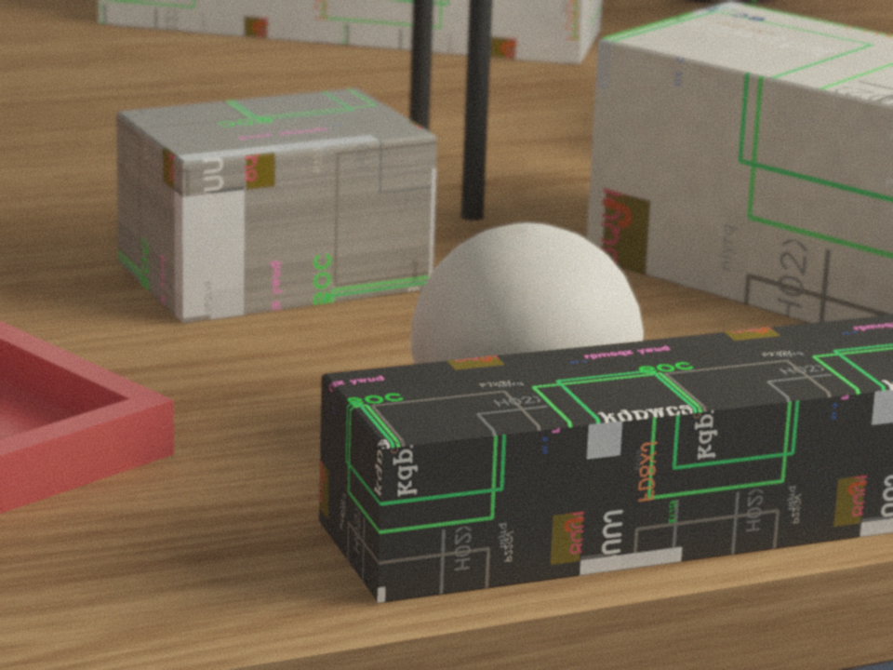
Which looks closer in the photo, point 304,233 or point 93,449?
point 93,449

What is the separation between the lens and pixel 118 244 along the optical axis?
729 mm

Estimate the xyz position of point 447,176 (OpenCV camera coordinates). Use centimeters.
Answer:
(0.0, -5.3, 82.5)

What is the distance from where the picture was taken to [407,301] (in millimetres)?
712

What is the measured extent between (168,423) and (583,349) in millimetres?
104

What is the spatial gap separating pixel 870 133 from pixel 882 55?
53 mm

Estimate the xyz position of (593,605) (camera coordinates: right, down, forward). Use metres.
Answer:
(0.032, 0.059, 0.541)

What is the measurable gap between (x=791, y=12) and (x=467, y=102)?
0.329 m

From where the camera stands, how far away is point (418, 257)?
71.5 centimetres

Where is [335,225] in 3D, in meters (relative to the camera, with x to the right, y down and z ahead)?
(-0.031, -0.031, 0.699)

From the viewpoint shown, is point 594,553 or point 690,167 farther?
point 690,167

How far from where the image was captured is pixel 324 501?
566mm

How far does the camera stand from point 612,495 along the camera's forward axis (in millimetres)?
546

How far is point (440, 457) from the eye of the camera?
52.7cm

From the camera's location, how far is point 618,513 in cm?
54.8

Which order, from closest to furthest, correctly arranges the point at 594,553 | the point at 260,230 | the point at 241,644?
the point at 241,644 → the point at 594,553 → the point at 260,230

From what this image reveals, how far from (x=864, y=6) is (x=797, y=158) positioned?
0.403 metres

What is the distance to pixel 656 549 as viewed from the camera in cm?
55.5

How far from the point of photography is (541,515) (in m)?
0.541

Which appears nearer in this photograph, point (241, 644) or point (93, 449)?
point (241, 644)

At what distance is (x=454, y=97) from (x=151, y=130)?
23.7 cm

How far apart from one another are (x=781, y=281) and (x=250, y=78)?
0.957ft

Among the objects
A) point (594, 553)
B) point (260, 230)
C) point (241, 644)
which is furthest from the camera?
point (260, 230)
